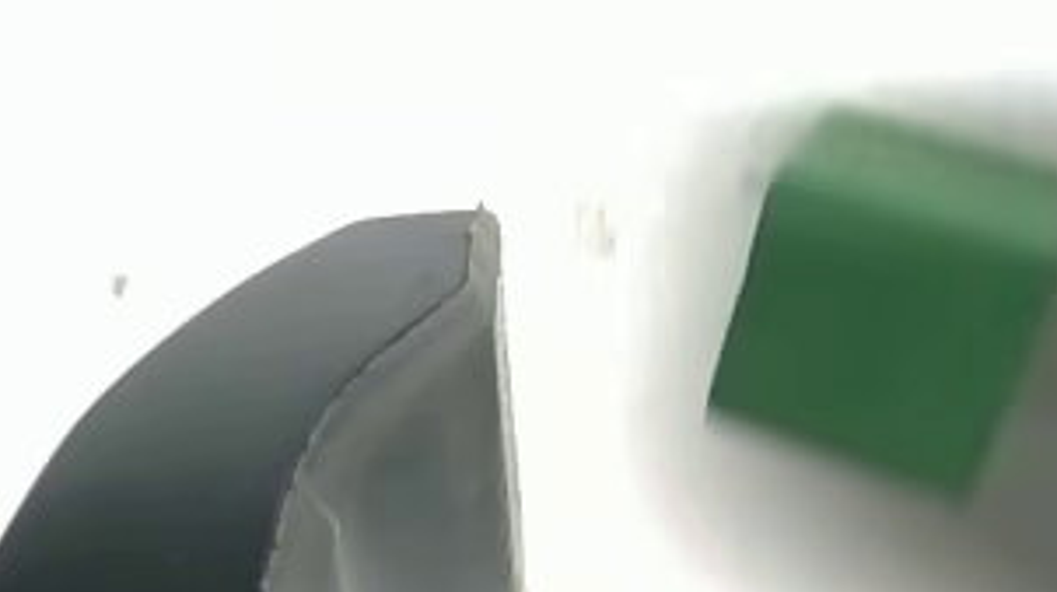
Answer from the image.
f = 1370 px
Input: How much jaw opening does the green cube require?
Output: 4.0cm
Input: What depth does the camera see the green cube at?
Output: 19.1cm
